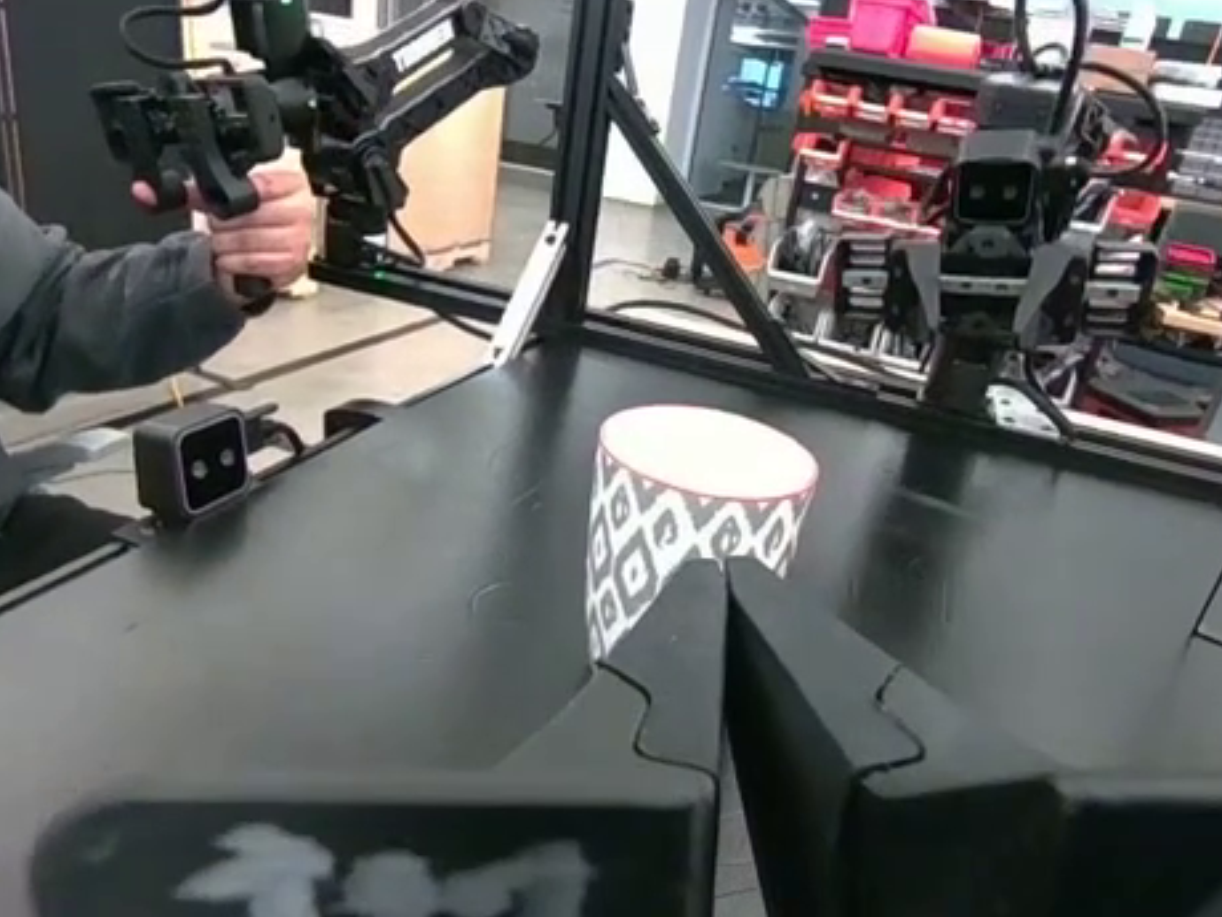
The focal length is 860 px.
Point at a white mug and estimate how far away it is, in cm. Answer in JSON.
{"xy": [684, 535], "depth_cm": 30.5}
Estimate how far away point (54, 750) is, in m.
0.282
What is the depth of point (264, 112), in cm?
59.5
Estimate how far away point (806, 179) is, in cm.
206.6
